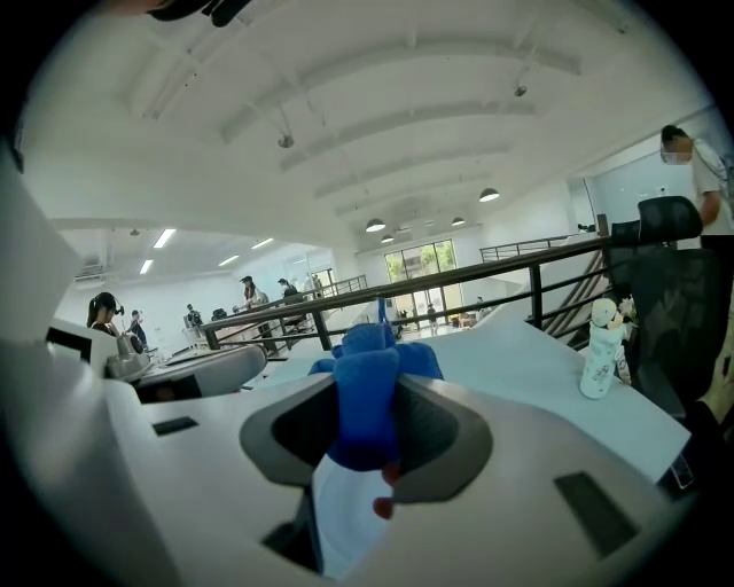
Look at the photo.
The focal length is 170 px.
Q1. Could you estimate how far the point at (270, 142) is from the camera? (Unit: centimeters) Answer in a sentence.
A1. Looking through the camera, the point at (270, 142) is about 229 cm away.

Q2. is the camera less than 300 cm away from the point at (305, 224)
True or false?
A2. false

Q3. How much distance separates the camera from the point at (423, 172)? (Unit: centimeters) Answer in a sentence.
A3. The z-distance from the camera to the point at (423, 172) is 448 cm.

Q4. The point at (327, 147) is how far from the camera? (Unit: centimeters) Answer in a sentence.
A4. From the viewpoint of this photo, the point at (327, 147) is 294 cm away.

Q5. Could you estimate how far the point at (317, 164) is from the camera? (Unit: centimeters) Answer in a sentence.
A5. The z-distance from the camera to the point at (317, 164) is 338 cm.

Q6. Which one is less deep in the scene, the point at (309, 219) or the point at (406, 253)? Answer in a sentence.
A6. Looking at the point at (309, 219) and the point at (406, 253), the camera sits closer to the point at (309, 219).

Q7. Please give distance of the point at (327, 147) from the point at (270, 142). (Unit: centimeters) Answer in a sentence.
A7. The straight-line distance between the point at (327, 147) and the point at (270, 142) is 115 cm.

